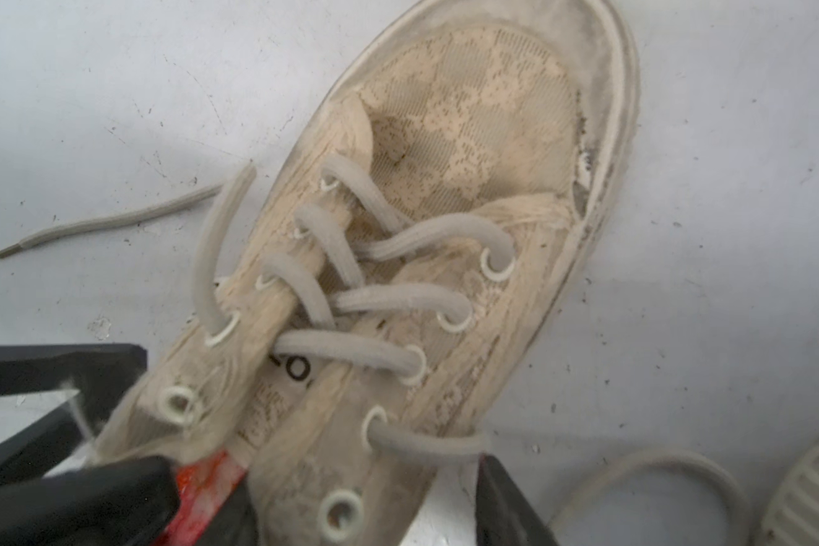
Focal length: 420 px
The red insole at (x=199, y=492) lies roughly 4.1 cm from the fingertips.
